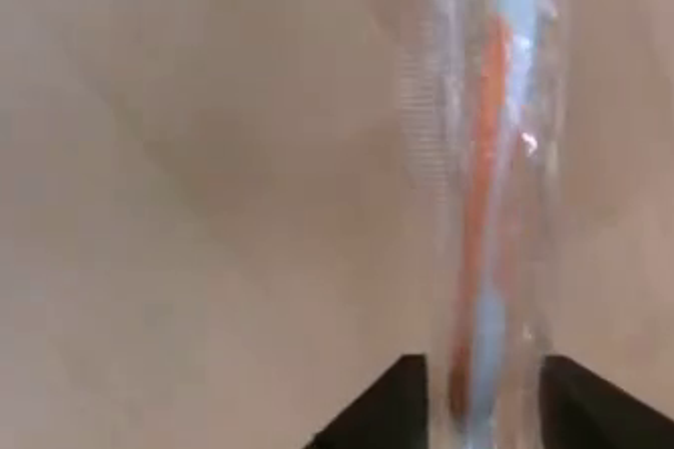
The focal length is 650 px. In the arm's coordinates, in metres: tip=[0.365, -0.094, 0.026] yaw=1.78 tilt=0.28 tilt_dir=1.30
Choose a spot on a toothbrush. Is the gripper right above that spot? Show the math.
Toothbrush: pixel (479, 349)
Where the gripper would land: (438, 284)
Offset right in the picture ≈ 0.009 m
Offset up in the picture ≈ -0.015 m
Picture right, in the arm's axes = (cos(yaw), sin(yaw)) = (cos(1.78), sin(1.78)) = (-0.208, 0.978)
Picture up, in the arm's axes = (-sin(yaw), cos(yaw)) = (-0.978, -0.208)
Move = offset right * picture right + offset up * picture up = 0.009 * (-0.208, 0.978) + (-0.015) * (-0.978, -0.208) = (0.013, 0.012) m
Goal = tip + move = (0.365, -0.094) + (0.013, 0.012) = (0.378, -0.082) m
Distance to move = sqrt(0.013^2 + 0.012^2) = 0.018 m
Lined up (within 0.02 m)? 0.018 < 0.02, so yes
